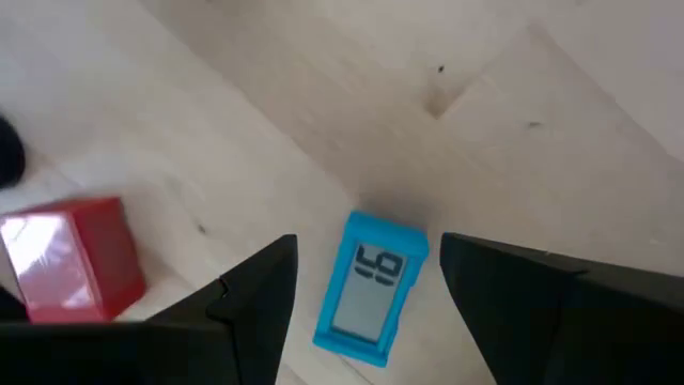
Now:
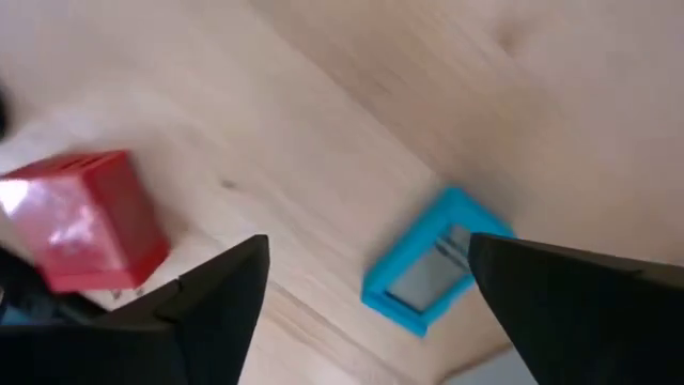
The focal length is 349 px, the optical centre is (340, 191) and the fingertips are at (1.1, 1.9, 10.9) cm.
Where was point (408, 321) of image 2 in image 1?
[365, 354]
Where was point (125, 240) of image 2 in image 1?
[101, 276]
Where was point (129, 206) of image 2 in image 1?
[112, 246]
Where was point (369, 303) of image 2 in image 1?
[321, 343]
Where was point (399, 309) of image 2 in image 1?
[353, 344]
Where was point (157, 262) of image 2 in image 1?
[131, 300]
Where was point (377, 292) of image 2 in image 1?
[324, 330]
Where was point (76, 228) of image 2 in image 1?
[60, 262]
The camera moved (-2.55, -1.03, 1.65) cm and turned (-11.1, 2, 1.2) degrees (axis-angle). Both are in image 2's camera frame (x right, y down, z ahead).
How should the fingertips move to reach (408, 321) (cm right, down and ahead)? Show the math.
Same point in image 1: (365, 354)
Lens distortion: small
With the camera's turn undone = (365, 354) rotated by (11.1, -2, -1.2) degrees = (354, 277)
Shift in x = 354 − 408 = -54 px
Pixels from centre = 354 − 340 = 14 px
Depth = (focal length × move right − pixels from centre × move ahead) ÷ shift = (349 × (-2.55) − 14 × 1.65) ÷ (-54) = (-889.95 − 23.1) ÷ (-54) = -913.05 ÷ (-54) = 16.9 cm
Right of the camera = (x − centre x) × depth ÷ focal length = (408 − 340) × 16.9 ÷ 349 = 3.3 cm
Down from the camera = (y − centre y) × depth ÷ focal length = (321 − 191) × 16.9 ÷ 349 = 6.3 cm
Offset = (right, down, depth) − fingertips = (3.3, 6.3, 16.9) − (1.1, 1.9, 10.9) = (2.2, 4.4, 6.0) cm
Between the fingers? no
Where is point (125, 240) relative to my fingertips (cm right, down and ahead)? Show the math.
Same point in image 1: (101, 276)
Lens distortion: small
With the camera's turn undone = (101, 276) rotated by (11.1, -2, -1.2) degrees = (91, 213)
Shift in x = 91 − 125 = -34 px
Pixels from centre = 91 − 340 = -249 px
Depth = (focal length × move right − pixels from centre × move ahead) ÷ shift = (349 × (-2.55) − (-249) × 1.65) ÷ (-34) = (-889.95 − (-410.85)) ÷ (-34) = -479.1 ÷ (-34) = 14.1 cm
Right of the camera = (x − centre x) × depth ÷ focal length = (125 − 340) × 14.1 ÷ 349 = -8.7 cm
Down from the camera = (y − centre y) × depth ÷ focal length = (240 − 191) × 14.1 ÷ 349 = 2.0 cm
Offset = (right, down, depth) − fingertips = (-8.7, 2.0, 14.1) − (1.1, 1.9, 10.9) = (-9.8, 0.1, 3.2) cm
Between the fingers? no
